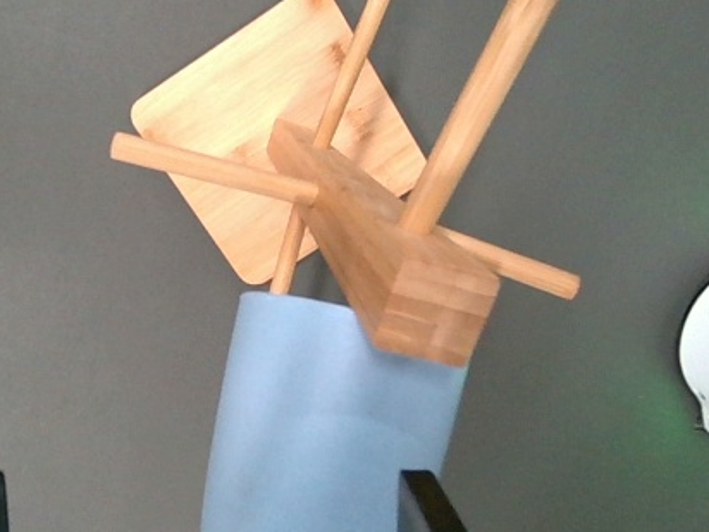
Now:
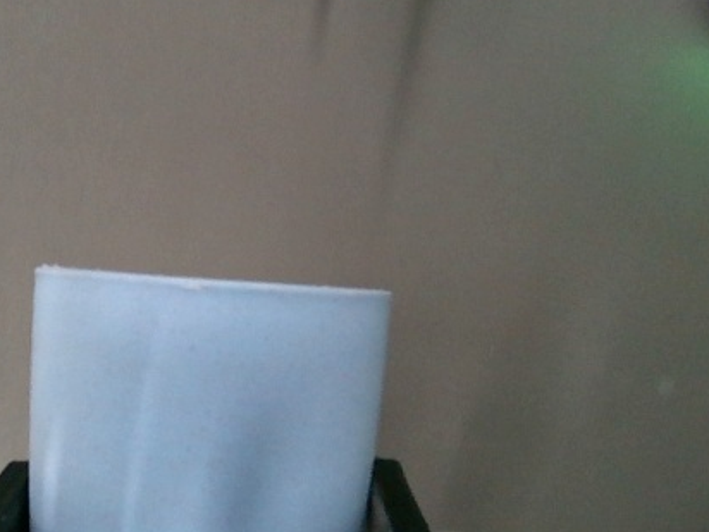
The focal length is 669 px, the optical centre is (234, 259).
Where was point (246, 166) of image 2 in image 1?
hidden
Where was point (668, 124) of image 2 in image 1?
[625, 453]
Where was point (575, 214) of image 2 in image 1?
[530, 524]
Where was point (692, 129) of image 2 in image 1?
[647, 459]
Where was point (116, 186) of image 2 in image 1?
[91, 477]
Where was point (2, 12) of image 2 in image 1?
out of view
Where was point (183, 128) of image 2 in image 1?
[159, 432]
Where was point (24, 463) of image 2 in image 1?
on the gripper
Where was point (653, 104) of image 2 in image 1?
[612, 435]
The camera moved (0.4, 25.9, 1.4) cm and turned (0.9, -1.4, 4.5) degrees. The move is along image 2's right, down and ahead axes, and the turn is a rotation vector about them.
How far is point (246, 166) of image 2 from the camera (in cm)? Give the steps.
Match in image 1: hidden, so can't triangulate
Depth by eye ≈ 54.1 cm
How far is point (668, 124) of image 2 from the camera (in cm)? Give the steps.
Match in image 1: (625, 453)
Lens distortion: small
Without the rotation = (625, 453) rotated by (-0.9, 1.4, -4.5) degrees = (664, 435)
Disparity in y = 435 - 124 = 311 px
Pixels from centre = 435 - 259 = 176 px
Depth = (focal length × move down - pixels from centre × move ahead) / disparity = (669 × 25.9 - 176 × 1.4) / 311 = (17327.1 - 246.4) / 311 = 17080.7 / 311 = 54.9 cm
